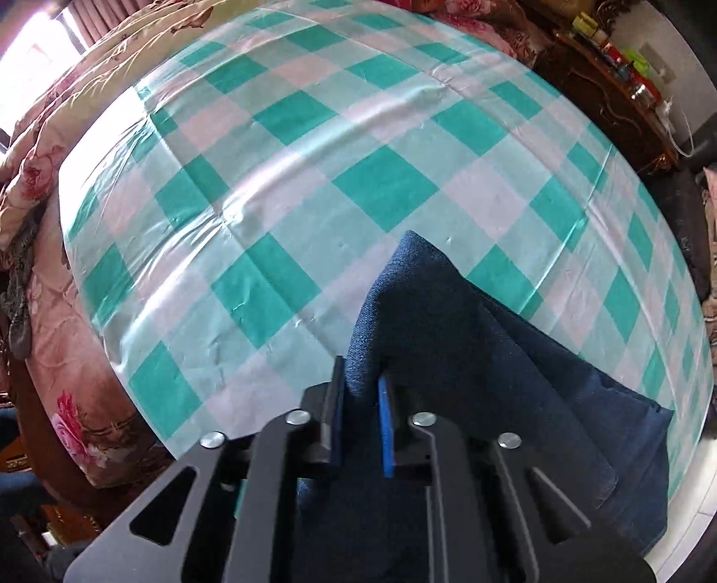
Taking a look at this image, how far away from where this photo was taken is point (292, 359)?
0.533 feet

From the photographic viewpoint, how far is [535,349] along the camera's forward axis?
157mm

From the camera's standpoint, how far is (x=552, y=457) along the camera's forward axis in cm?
13.4

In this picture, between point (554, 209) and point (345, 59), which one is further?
point (345, 59)

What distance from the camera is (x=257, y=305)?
168 mm

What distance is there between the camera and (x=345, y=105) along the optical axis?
20.0cm

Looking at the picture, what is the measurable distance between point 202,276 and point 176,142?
0.147 m

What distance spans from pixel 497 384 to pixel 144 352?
248mm

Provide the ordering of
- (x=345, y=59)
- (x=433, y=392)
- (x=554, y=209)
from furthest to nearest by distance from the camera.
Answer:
(x=345, y=59) > (x=554, y=209) > (x=433, y=392)

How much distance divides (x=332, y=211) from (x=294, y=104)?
0.123 metres

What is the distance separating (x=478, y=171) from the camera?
19.0 centimetres

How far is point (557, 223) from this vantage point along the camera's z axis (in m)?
0.185

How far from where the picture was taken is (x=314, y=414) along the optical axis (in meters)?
0.084

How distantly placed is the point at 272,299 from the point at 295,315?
0.74 inches

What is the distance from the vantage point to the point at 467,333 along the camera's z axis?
0.154 meters

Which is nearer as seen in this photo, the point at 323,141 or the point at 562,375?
the point at 562,375

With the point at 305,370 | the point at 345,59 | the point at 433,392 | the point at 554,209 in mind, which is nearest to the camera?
the point at 433,392

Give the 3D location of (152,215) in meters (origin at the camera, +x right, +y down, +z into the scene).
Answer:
(-0.175, -0.068, 0.176)

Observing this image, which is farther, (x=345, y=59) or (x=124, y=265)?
(x=345, y=59)

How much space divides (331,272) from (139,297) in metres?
0.156

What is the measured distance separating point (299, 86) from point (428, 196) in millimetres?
169

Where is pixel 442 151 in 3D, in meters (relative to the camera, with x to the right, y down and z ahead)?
(0.065, -0.116, 0.192)

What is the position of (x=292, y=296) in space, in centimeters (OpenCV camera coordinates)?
(-4.3, 0.0, 16.9)
